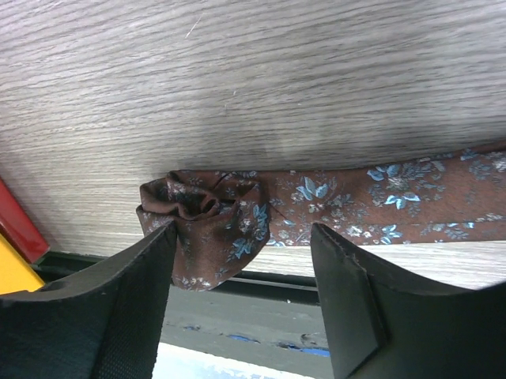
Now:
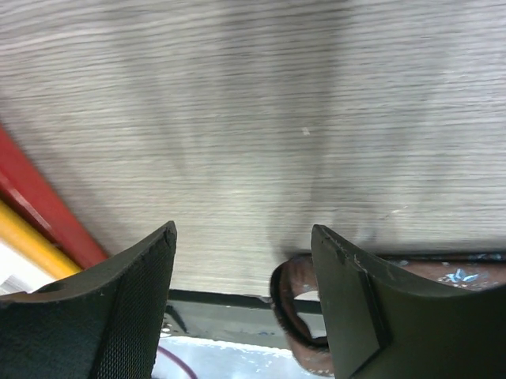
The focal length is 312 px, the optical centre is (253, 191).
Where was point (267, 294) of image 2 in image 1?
hidden
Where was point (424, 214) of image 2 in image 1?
[259, 102]
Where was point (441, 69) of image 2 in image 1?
out of view
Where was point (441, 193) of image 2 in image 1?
[259, 62]
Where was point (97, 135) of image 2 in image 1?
out of view
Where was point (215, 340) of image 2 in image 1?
hidden
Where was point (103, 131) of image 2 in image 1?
out of view
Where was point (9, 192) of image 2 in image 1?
out of view
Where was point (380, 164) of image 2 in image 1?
[182, 27]
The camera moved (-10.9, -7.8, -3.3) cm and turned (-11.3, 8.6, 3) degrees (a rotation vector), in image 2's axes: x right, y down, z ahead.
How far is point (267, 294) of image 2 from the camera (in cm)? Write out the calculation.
Match in image 1: hidden, so can't triangulate
Depth ≈ 26.5 cm
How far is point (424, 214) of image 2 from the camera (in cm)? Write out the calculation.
Match in image 1: (259, 102)
Lens distortion: small
With the camera's turn undone = (259, 102) rotated by (11.3, -8.6, -3) degrees = (204, 30)
Disparity in x = 204 − 424 = -220 px
Pixels from centre = 204 − 253 = -49 px
Depth = (focal length × move right − pixels from centre × move ahead) / disparity = (312 × (-10.9) − (-49) × (-3.3)) / (-220) = (-3400.8 − 161.7) / (-220) = -3562.5 / (-220) = 16.2 cm
